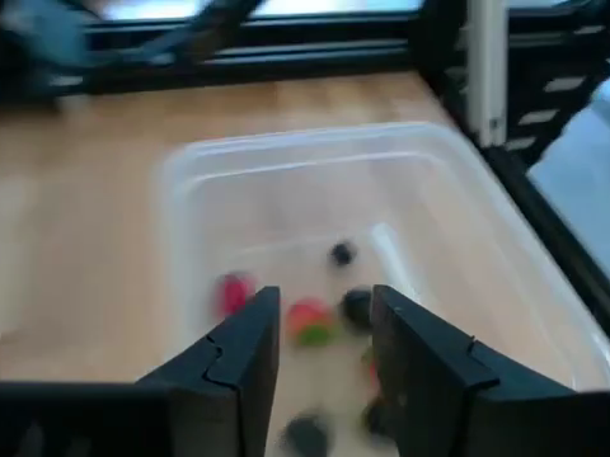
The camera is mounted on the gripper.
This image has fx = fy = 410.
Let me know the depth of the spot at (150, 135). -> around 29.8 centimetres
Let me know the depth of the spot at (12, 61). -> around 27.6 centimetres
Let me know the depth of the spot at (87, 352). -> around 20.3 centimetres
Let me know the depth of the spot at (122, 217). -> around 25.3 centimetres
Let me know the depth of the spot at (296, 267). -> around 25.0 centimetres
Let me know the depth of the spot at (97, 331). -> around 21.0 centimetres
